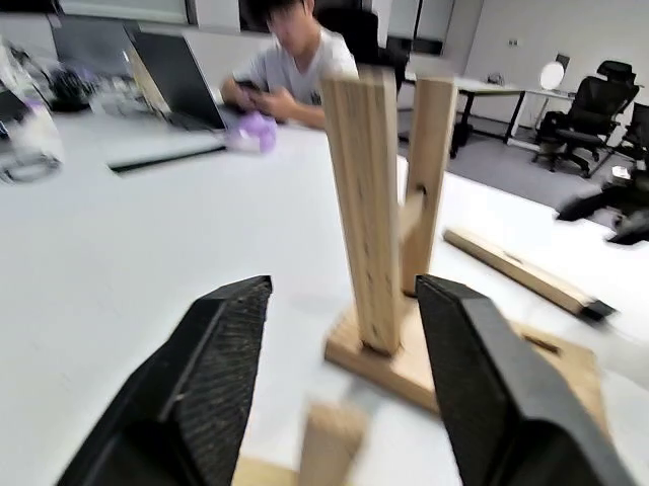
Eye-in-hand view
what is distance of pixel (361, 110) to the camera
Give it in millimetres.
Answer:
Around 156 mm.
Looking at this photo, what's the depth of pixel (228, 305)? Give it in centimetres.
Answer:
I'd say 7.2 cm.
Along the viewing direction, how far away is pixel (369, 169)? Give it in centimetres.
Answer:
Pixel (369, 169) sits about 17.4 cm away.
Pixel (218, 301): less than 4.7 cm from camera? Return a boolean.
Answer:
false
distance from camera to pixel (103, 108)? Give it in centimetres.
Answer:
It's 89.6 cm away.
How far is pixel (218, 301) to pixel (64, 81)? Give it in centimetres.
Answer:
Best guess: 131.0 cm.
